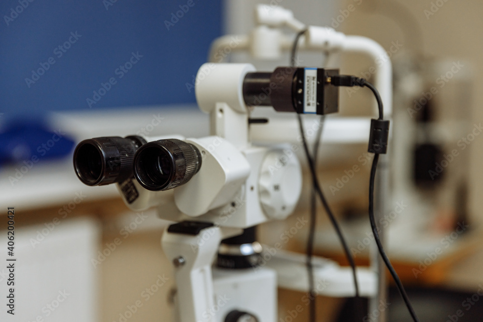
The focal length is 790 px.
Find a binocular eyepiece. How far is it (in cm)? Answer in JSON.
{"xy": [136, 161], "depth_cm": 60.7}
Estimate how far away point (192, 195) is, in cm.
65.4
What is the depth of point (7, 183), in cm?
104.7
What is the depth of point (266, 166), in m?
0.71
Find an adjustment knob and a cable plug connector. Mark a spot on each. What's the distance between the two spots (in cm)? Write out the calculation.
Adjustment knob: at (279, 184), depth ≈ 71.2 cm
Cable plug connector: at (378, 136), depth ≈ 65.7 cm
Difference across the image ≈ 9.0 cm
Depth difference = 71.2 − 65.7 = 5.5 cm
Distance = √(difference across the image² + depth difference²) = √(9.0² + 5.5²) = 10.5 cm
